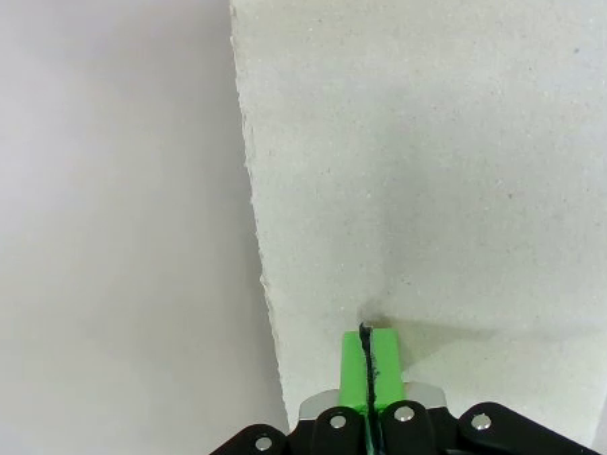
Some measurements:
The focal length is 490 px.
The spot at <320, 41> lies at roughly 12cm from the camera.
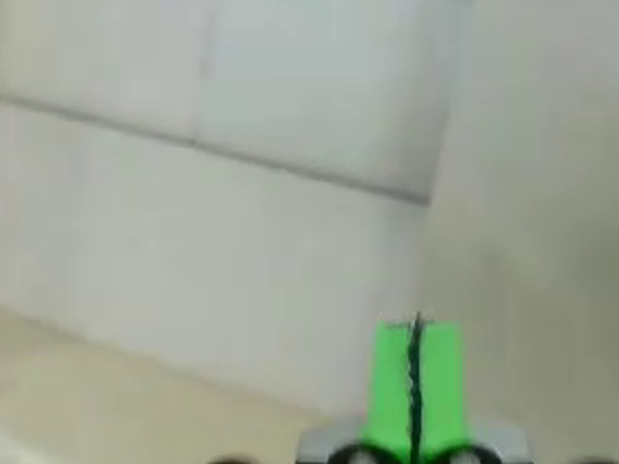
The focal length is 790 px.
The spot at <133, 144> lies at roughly 38cm from the camera.
